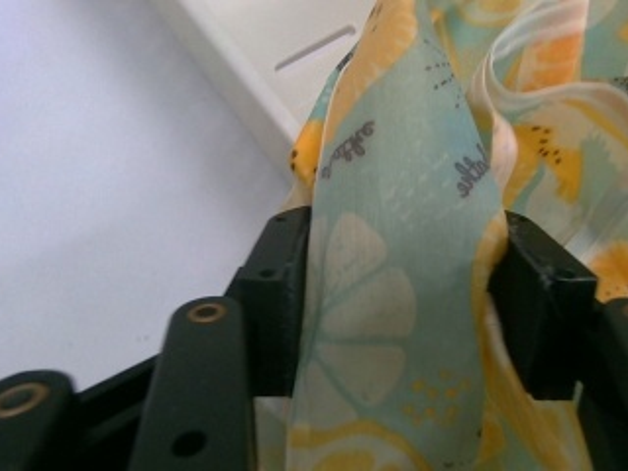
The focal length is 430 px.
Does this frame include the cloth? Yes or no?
yes
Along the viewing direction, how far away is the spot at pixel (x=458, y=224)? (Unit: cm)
7.7 cm
